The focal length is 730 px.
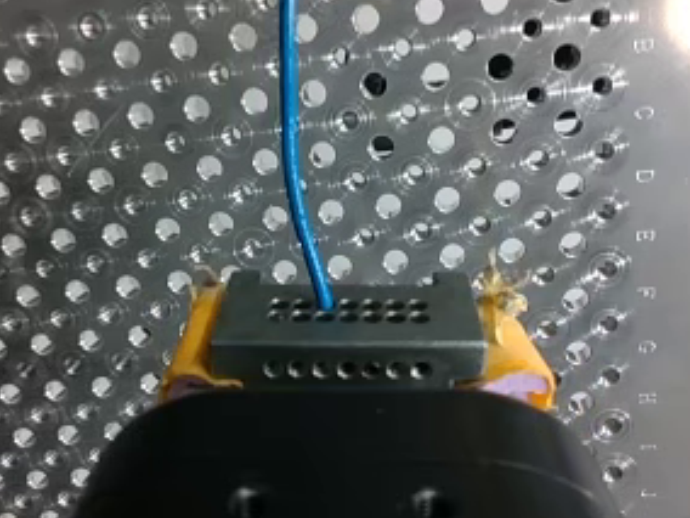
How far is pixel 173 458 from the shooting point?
7.8 centimetres

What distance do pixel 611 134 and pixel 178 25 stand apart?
0.470 ft

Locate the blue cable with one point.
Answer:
[290,154]

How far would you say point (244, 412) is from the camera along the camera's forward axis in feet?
0.277

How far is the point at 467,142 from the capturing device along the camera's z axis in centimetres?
23.8

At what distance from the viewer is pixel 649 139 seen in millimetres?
231

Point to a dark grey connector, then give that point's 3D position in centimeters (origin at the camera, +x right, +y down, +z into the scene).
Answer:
(343,346), at (0.0, 1.4, 11.2)

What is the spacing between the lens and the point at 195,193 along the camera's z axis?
255mm

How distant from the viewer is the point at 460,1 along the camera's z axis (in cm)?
22.5

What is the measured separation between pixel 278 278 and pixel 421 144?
0.070 metres

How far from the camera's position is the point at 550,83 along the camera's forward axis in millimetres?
229

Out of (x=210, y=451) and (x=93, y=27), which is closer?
(x=210, y=451)

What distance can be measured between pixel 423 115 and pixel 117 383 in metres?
0.155

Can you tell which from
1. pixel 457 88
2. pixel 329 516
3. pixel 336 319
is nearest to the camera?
pixel 329 516

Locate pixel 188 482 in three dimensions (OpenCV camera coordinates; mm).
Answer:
(-16, 23, 74)

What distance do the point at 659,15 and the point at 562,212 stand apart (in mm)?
65

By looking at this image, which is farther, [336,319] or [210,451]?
[336,319]

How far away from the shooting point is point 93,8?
0.240m

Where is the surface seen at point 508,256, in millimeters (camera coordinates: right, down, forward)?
(56, -1, 248)
